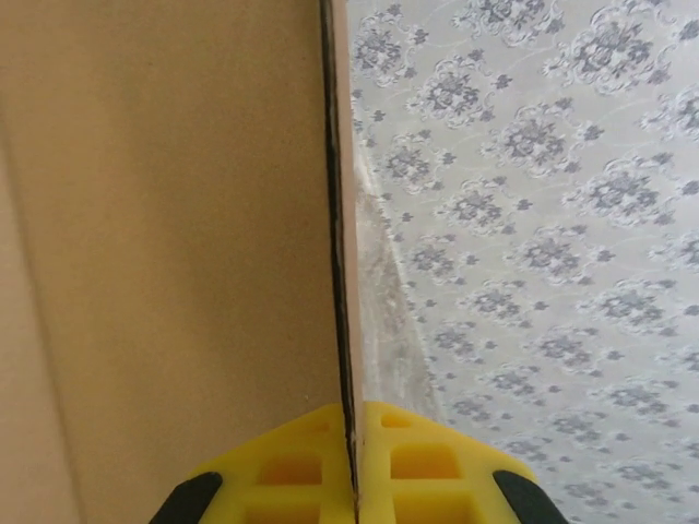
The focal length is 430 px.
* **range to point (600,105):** 34.4 centimetres.
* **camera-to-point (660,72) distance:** 31.5 centimetres.
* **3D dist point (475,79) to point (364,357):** 28.7 centimetres.
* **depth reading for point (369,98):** 44.4 centimetres.
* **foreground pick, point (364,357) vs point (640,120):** Point (640,120).
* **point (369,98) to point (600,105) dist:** 21.3 centimetres.
